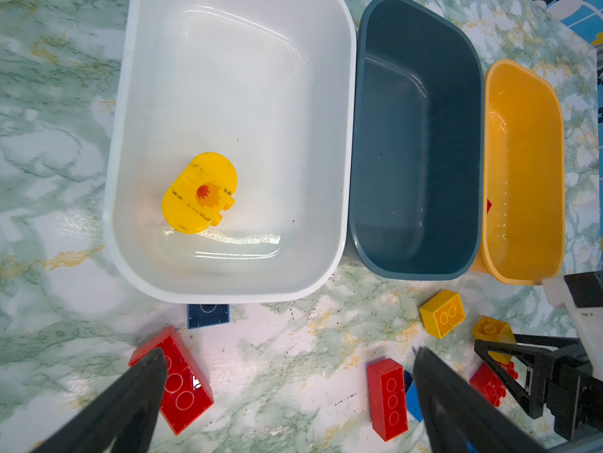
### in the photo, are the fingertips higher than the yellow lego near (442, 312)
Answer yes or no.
no

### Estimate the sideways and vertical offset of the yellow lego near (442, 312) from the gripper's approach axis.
right: 0.184 m, down: 0.144 m

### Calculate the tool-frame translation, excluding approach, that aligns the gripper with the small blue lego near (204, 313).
left: 0.064 m, down: 0.070 m

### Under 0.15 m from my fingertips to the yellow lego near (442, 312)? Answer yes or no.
no

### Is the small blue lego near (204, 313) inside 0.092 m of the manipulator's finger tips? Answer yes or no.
no

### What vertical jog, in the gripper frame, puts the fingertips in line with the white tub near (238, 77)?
up: 0.086 m

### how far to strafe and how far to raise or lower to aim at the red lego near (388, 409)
right: 0.106 m, down: 0.202 m

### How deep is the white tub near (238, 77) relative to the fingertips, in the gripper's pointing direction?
0.209 m

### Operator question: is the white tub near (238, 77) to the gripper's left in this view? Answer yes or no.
yes

